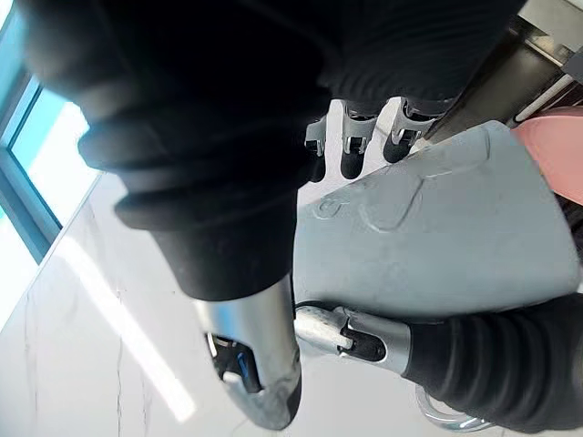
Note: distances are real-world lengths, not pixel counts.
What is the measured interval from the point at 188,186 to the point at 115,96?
1.7cm

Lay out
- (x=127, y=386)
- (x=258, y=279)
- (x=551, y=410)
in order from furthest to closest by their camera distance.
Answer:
(x=127, y=386) > (x=551, y=410) > (x=258, y=279)

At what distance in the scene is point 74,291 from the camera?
747 mm

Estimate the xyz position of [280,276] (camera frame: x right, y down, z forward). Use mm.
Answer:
(-1, 11, 64)

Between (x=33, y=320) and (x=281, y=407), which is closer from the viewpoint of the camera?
(x=281, y=407)

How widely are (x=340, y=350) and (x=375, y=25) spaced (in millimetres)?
111

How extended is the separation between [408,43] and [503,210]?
0.283ft

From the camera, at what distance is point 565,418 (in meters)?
0.098

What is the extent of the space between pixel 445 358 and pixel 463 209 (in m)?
0.061

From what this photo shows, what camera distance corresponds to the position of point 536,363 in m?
0.099

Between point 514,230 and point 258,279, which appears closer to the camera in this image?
point 258,279

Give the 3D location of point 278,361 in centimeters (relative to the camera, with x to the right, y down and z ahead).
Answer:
(-0.2, 3.4, 7.0)

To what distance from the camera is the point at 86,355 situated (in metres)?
0.720

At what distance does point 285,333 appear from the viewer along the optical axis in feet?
0.230

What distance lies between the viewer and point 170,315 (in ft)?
2.150

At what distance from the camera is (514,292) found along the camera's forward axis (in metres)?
0.109

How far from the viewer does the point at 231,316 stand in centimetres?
6.2

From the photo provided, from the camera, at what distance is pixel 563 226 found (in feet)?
0.336

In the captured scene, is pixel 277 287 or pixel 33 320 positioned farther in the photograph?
pixel 33 320

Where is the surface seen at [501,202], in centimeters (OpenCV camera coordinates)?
(8.9, -1.1, 11.3)

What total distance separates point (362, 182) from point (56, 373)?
990 mm

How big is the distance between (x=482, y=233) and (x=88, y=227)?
891 millimetres

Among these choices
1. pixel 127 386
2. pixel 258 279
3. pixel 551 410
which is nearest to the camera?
pixel 258 279
